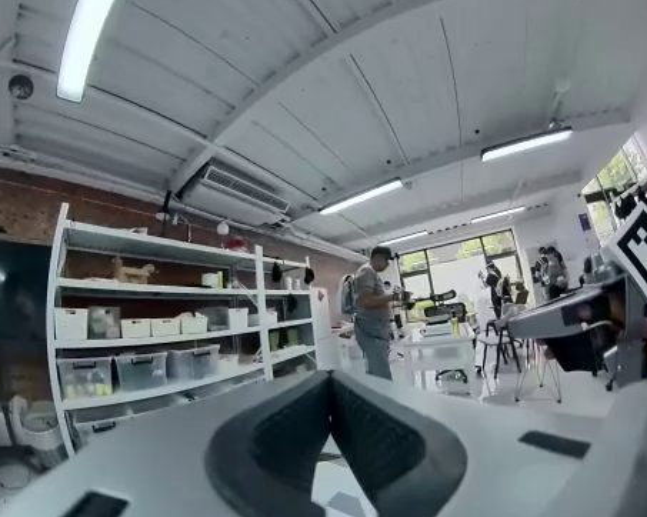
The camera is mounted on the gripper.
Out of point (159, 260) and point (434, 197), which one is the farther away? -> point (434, 197)
Need the farther of point (189, 97) and point (279, 272) from the camera. -> point (279, 272)
How far away from the viewer does point (282, 177) sit, in centimetres? -> 279 cm
Say the depth of point (477, 366). I need it in centimetres. -> 228 cm
Calculate the distance from point (282, 177) to point (189, 97). I need it in centimetres. -> 151 cm
